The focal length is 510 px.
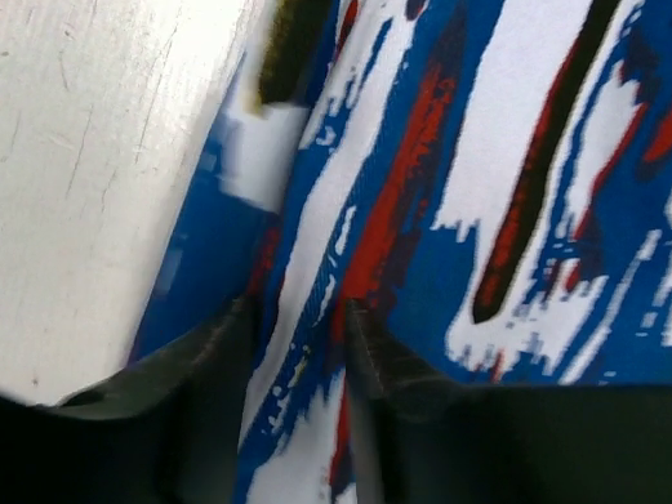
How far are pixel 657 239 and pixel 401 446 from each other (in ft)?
0.519

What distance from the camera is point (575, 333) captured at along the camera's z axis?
0.567 ft

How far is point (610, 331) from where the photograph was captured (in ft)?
0.568

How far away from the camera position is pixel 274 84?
151mm

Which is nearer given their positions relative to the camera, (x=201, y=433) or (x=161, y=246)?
(x=201, y=433)

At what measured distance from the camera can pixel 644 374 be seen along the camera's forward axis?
17.5 cm

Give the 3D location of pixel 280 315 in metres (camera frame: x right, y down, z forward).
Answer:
(-0.018, 0.021, 0.164)

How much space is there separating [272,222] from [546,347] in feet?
0.331

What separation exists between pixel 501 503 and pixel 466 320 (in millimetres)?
144

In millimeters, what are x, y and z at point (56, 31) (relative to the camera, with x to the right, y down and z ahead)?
(-80, -63, 141)

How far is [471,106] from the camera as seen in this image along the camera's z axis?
156 mm

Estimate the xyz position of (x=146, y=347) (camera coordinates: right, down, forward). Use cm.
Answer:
(-6.3, 3.2, 16.7)

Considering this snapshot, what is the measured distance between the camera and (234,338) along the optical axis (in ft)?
0.347

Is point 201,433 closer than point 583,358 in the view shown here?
Yes

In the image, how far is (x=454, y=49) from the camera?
0.497 feet

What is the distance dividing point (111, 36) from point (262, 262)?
0.080m

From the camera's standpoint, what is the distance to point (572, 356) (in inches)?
6.85

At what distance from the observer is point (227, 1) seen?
0.483 ft

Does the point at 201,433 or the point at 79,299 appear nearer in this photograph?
the point at 201,433

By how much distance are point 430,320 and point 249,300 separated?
0.063 metres

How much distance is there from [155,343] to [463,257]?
0.105 metres
